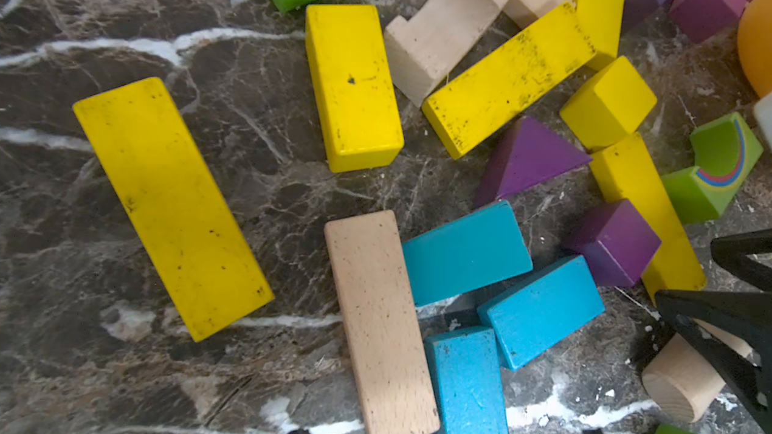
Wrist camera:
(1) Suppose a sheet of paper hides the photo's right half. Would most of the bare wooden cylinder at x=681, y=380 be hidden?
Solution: yes
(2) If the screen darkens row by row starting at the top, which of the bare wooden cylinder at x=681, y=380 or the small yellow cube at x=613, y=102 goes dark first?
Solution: the small yellow cube
